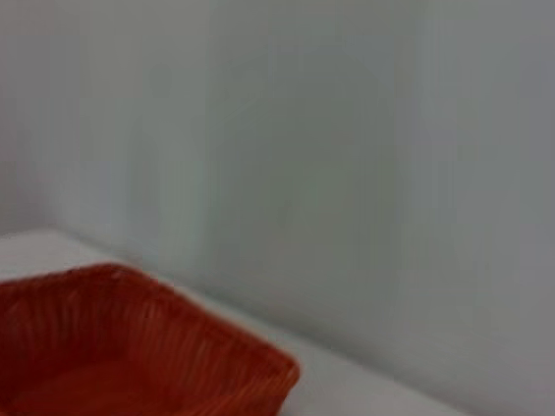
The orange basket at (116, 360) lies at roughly 61.3 cm from the camera.
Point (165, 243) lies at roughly 82.9 cm from the camera.
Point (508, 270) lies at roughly 52.3 cm from the camera.
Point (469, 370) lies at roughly 56.7 cm from the camera.
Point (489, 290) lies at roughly 53.8 cm from the camera.
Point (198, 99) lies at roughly 71.9 cm from the camera.
